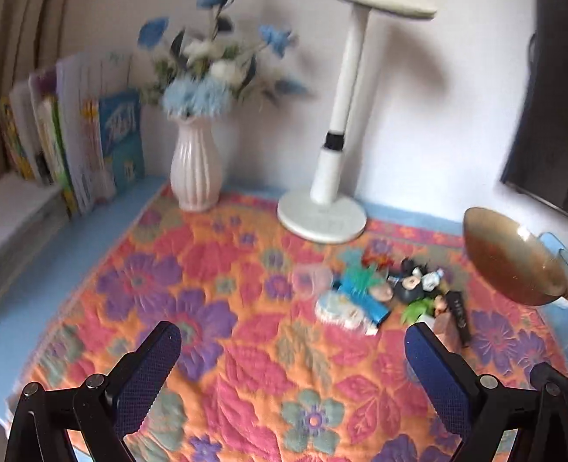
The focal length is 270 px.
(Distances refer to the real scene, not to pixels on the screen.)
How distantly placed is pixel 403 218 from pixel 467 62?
37.1cm

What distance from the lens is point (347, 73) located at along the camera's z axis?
0.36 metres

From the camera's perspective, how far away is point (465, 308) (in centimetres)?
29.1

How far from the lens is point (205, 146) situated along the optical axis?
1.304 feet

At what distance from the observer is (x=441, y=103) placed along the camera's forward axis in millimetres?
429

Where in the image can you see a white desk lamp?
(328, 212)

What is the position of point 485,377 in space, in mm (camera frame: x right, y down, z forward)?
(65, 46, 58)

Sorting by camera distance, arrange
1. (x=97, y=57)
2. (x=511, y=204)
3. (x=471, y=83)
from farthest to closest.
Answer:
1. (x=511, y=204)
2. (x=471, y=83)
3. (x=97, y=57)

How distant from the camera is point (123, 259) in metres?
0.32

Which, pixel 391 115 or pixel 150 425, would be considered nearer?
pixel 150 425

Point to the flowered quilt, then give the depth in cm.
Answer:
[251, 370], 23.0 cm

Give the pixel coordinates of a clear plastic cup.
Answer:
(310, 279)

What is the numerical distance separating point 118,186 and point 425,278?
1.898ft

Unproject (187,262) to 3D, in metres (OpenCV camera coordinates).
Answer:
(-0.127, 0.040, 0.335)

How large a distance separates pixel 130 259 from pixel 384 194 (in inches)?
19.96

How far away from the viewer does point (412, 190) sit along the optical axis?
54.5 cm

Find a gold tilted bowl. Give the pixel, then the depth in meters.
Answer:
(512,255), 0.430 meters

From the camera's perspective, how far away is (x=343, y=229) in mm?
425

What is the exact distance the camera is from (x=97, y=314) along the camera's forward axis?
241 millimetres

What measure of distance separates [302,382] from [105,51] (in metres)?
0.63

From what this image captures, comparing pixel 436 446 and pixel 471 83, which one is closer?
pixel 436 446
